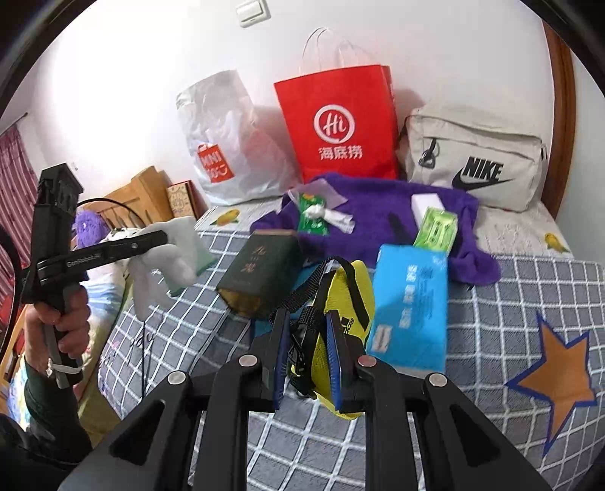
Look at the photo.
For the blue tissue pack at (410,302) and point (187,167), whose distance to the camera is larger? point (187,167)
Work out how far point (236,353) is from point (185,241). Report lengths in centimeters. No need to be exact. 16 cm
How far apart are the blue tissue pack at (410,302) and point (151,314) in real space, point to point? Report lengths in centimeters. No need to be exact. 42 cm
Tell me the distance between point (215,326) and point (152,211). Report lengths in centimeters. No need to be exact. 87 cm
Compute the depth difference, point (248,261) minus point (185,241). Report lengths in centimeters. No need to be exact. 8 cm
